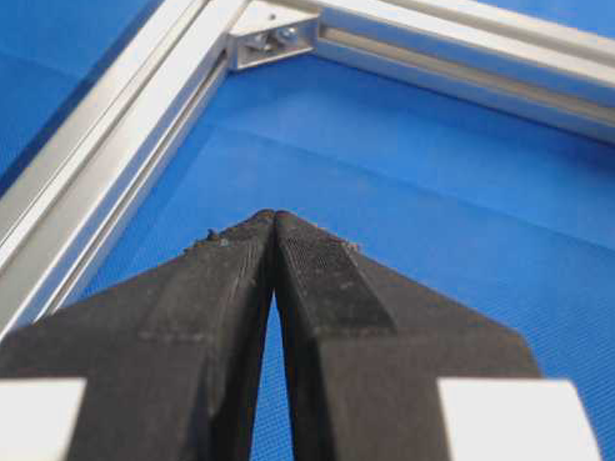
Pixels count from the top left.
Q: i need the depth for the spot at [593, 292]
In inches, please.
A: 11.0 in
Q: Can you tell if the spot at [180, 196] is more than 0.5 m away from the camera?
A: no
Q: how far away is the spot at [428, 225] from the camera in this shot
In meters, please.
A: 0.290 m
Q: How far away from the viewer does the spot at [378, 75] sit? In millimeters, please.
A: 340 mm
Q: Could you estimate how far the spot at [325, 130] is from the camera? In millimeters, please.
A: 315 mm
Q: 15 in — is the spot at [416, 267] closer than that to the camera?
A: yes
